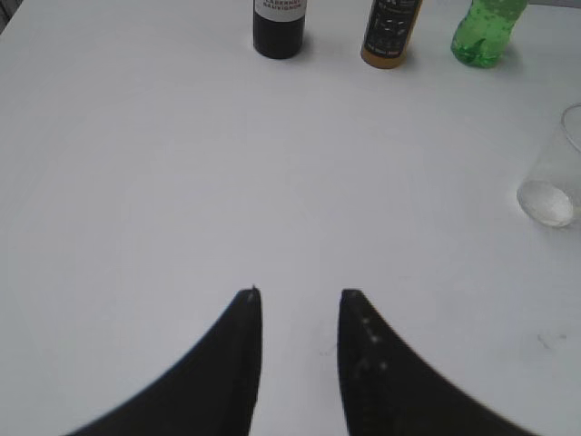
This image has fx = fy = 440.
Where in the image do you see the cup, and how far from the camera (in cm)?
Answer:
(555,172), 38.9cm
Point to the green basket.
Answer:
I don't see the green basket anywhere in the frame.
